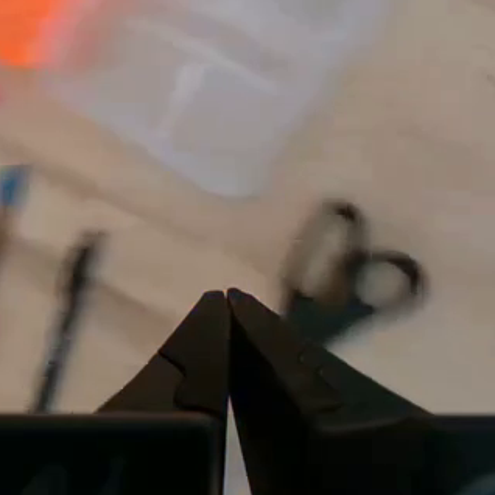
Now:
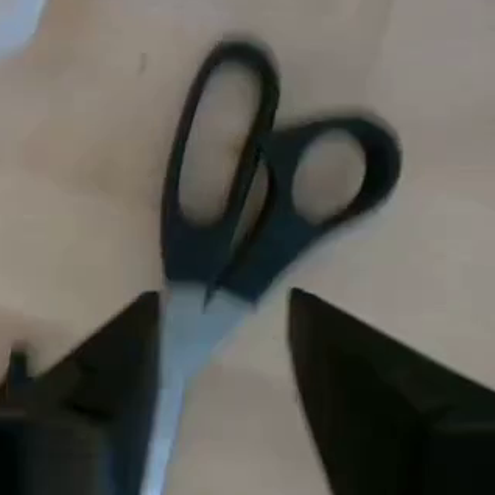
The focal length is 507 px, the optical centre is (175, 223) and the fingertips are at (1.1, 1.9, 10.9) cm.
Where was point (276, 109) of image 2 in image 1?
[365, 243]
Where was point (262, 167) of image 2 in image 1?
[345, 272]
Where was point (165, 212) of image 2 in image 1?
[289, 285]
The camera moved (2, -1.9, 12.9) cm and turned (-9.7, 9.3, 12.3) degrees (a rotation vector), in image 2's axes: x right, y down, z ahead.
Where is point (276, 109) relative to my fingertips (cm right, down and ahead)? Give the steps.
Match in image 1: (365, 243)
Lens distortion: small, but the point shifts too little to triangulate reliably
Estimated depth ≈ 15.5 cm
Right of the camera = (x - centre x) · depth / focal length = (276 - 175) · 15.5 / 507 = 3.1 cm
Down from the camera = (y - centre y) · depth / focal length = (109 - 223) · 15.5 / 507 = -3.5 cm
Offset = (right, down, depth) - fingertips = (3.1, -3.5, 15.5) - (1.1, 1.9, 10.9) = (2.0, -5.4, 4.6) cm
Is that point where the fingertips would close? no
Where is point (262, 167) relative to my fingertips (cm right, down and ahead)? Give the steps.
Match in image 1: (345, 272)
Lens distortion: small
With the camera's turn undone = (345, 272) rotated by (9.7, -9.3, -12.3) degrees = (255, 159)
Disparity in y = 159 - 167 = -8 px, too small to triangulate
Estimated depth ≈ 15.8 cm
Right of the camera = (x - centre x) · depth / focal length = (262 - 175) · 15.8 / 507 = 2.7 cm
Down from the camera = (y - centre y) · depth / focal length = (167 - 223) · 15.8 / 507 = -1.7 cm
Offset = (right, down, depth) - fingertips = (2.7, -1.7, 15.8) - (1.1, 1.9, 10.9) = (1.6, -3.6, 4.9) cm
Is that point where the fingertips would close? no
